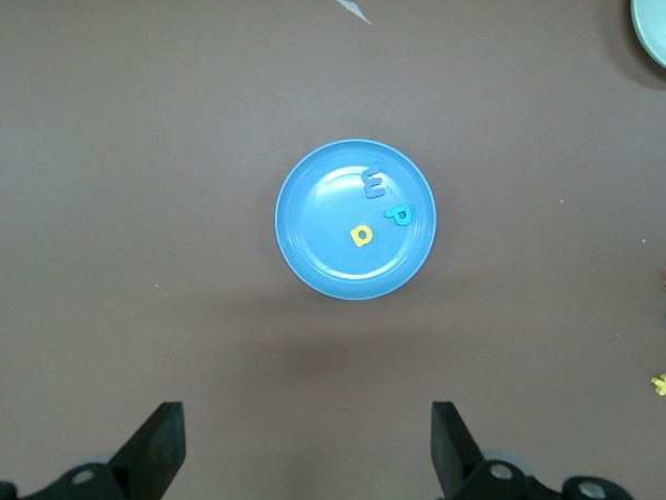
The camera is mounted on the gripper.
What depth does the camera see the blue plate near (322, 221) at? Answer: Roughly 53.2 centimeters.
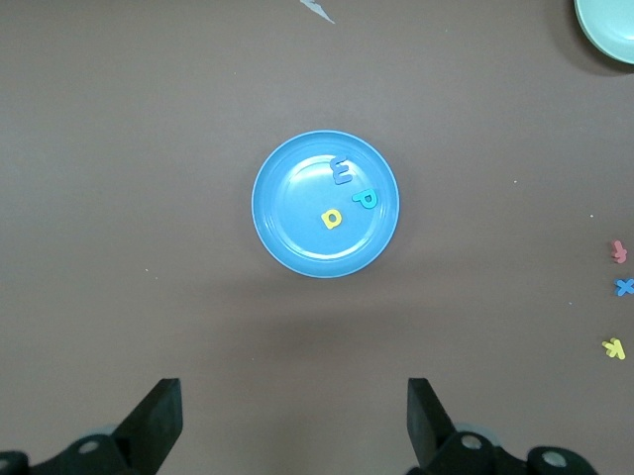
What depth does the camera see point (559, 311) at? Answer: Roughly 55.7 centimeters.
